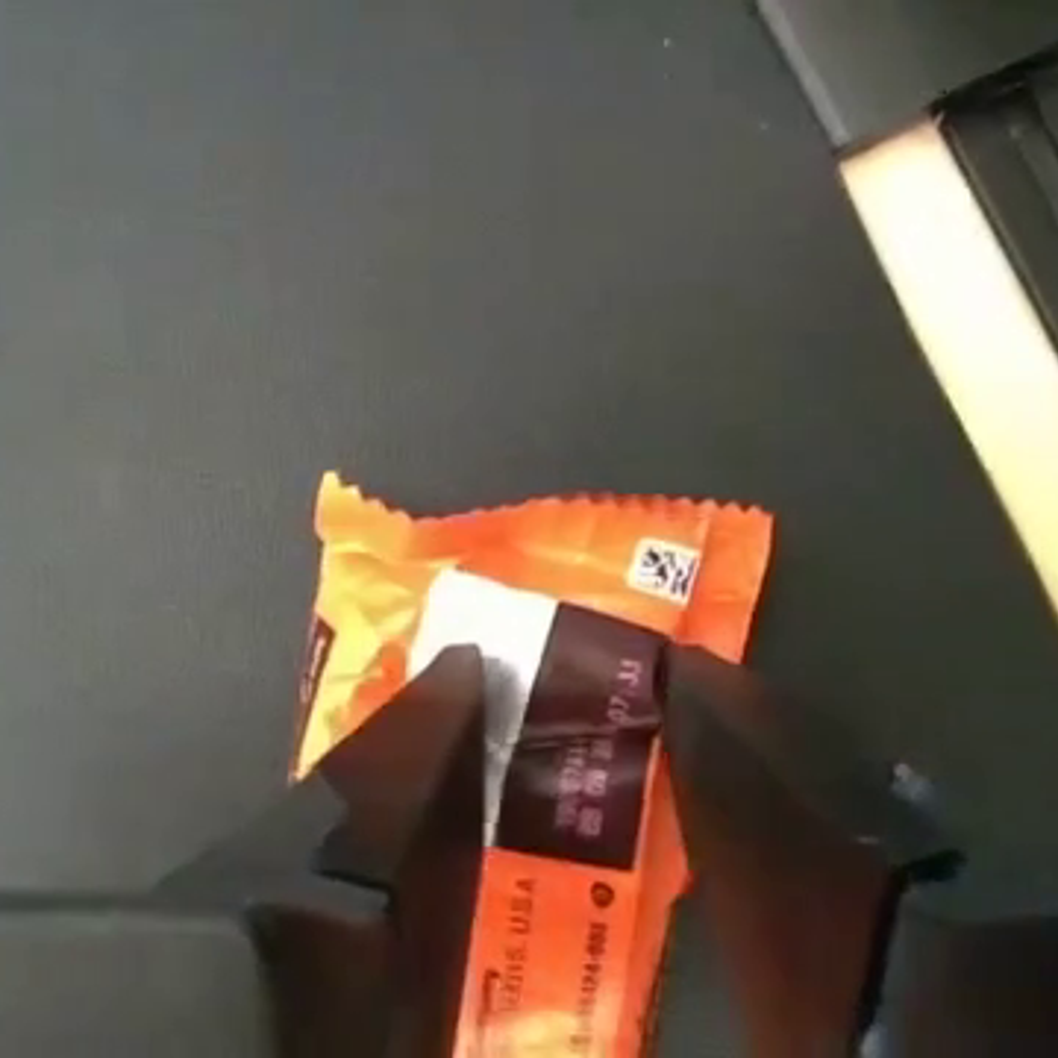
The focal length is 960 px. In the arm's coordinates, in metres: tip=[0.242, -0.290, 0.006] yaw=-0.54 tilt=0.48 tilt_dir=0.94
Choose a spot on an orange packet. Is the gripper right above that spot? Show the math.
Orange packet: at (536, 601)
Spot straight below the gripper: (571, 704)
Error right in the image ≈ -0.004 m
Error up in the image ≈ 0.011 m
Image right, in the arm's axes = (cos(yaw), sin(yaw)) = (cos(-0.54), sin(-0.54)) = (0.858, -0.514)
Image up, in the arm's axes = (-sin(yaw), cos(yaw)) = (0.514, 0.858)
Move = error right · image right + error up · image up = -0.004 · (0.858, -0.514) + 0.011 · (0.514, 0.858) = (0.002, 0.011) m
Goal = tip + move = (0.242, -0.290) + (0.002, 0.011) = (0.244, -0.279) m
Length of the move = √(0.002² + 0.011²) = 0.011 m
Lined up (within 0.02 m)? 0.011 < 0.02, so yes
